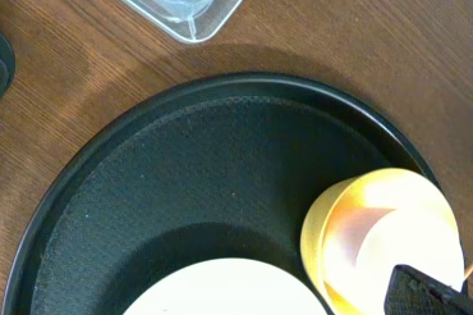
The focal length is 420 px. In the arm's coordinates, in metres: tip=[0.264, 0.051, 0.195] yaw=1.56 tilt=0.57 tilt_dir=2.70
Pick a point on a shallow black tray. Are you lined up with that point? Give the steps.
Shallow black tray: at (192, 185)
Going straight down, the gripper lands at: (112, 206)
Error right in the picture: about 0.058 m
Error up in the picture: about 0.016 m
Picture right, in the arm's axes = (cos(yaw), sin(yaw)) = (cos(1.56), sin(1.56)) = (0.011, 1.000)
Picture up, in the arm's axes = (-sin(yaw), cos(yaw)) = (-1.000, 0.011)
Move = error right * picture right + error up * picture up = 0.058 * (0.011, 1.000) + 0.016 * (-1.000, 0.011) = (-0.015, 0.058) m
Target = tip + move = (0.264, 0.051) + (-0.015, 0.058) = (0.249, 0.109) m
Distance to move = sqrt((-0.015)^2 + 0.058^2) = 0.060 m
Lined up (within 0.02 m)? 0.060 >= 0.02, so no
